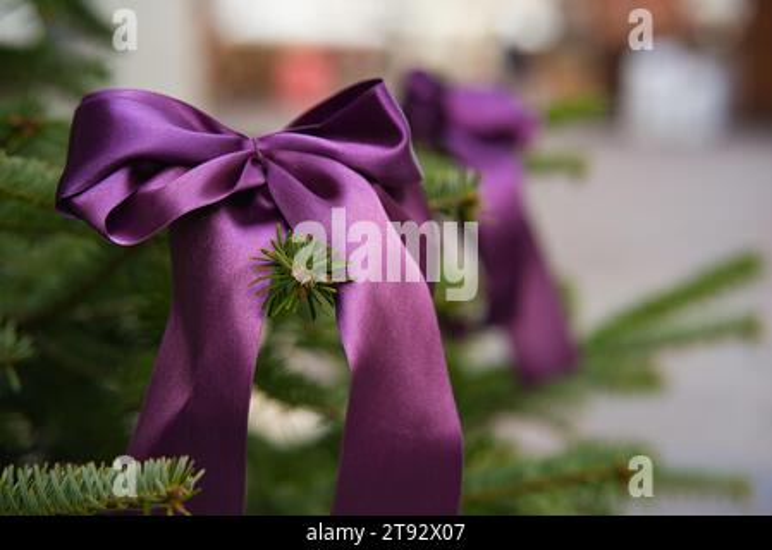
Depth-wise, of the pine sprig at (680,298) and the ribbon tail at (208,353), the nearer is the ribbon tail.
The distance from the ribbon tail at (208,353) to the pine sprig at (680,298) is 0.553 m.
Along the camera's viewing axis, the spot at (518,351) is 1.097 m out.
Checking the ribbon knot at (215,274) against the spot at (129,272), the farther from the camera turns out to be the spot at (129,272).
